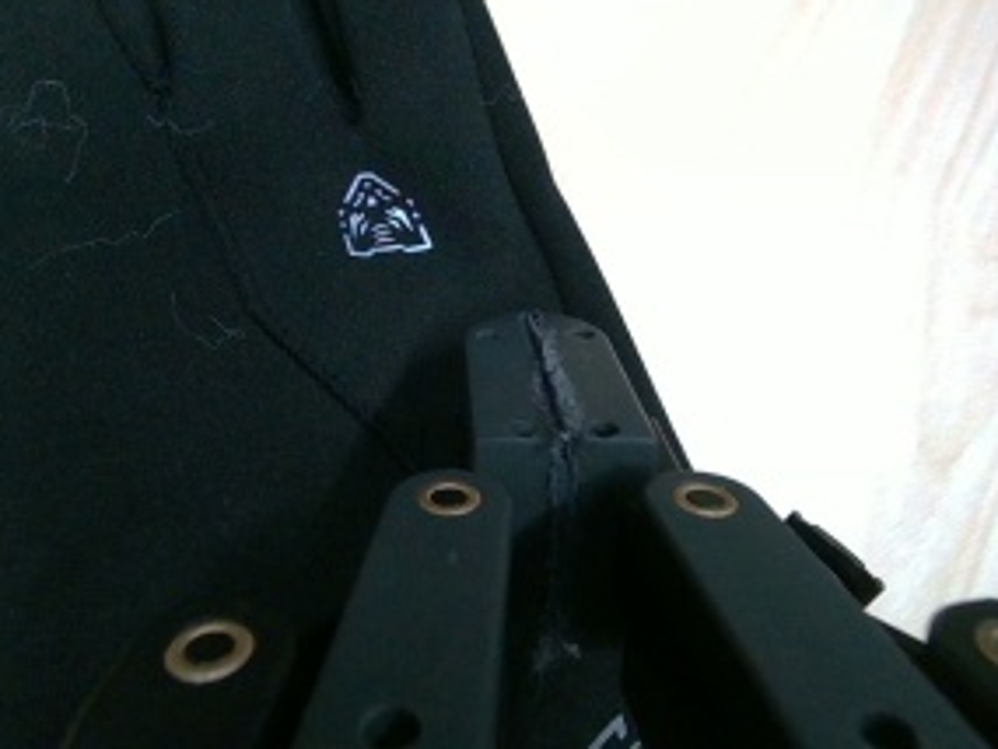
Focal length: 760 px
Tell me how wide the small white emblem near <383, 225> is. about 11 mm
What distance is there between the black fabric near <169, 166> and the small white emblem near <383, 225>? about 32 mm
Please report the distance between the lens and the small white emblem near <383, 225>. about 116 mm
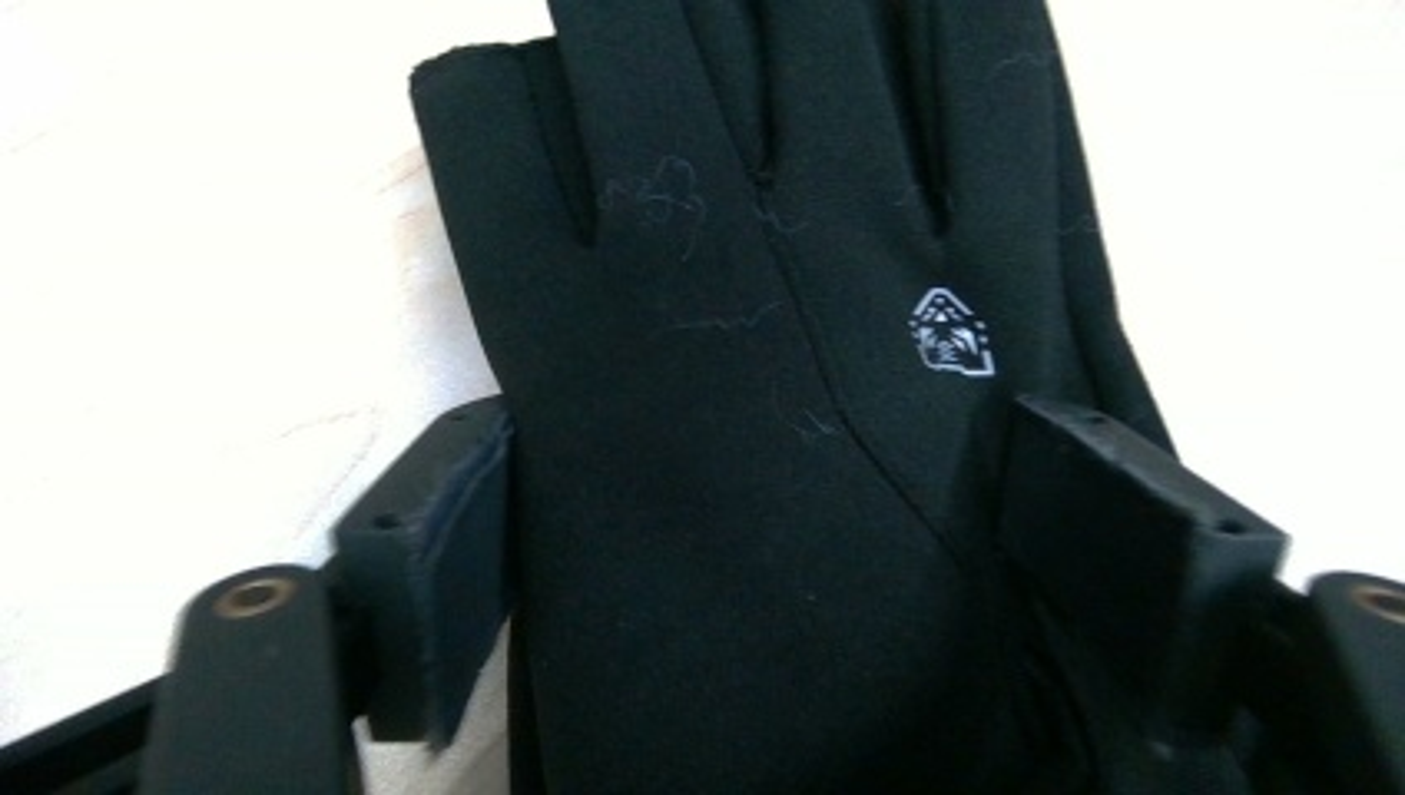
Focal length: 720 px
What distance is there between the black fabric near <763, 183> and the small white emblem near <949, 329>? about 33 mm
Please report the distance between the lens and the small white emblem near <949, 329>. about 99 mm
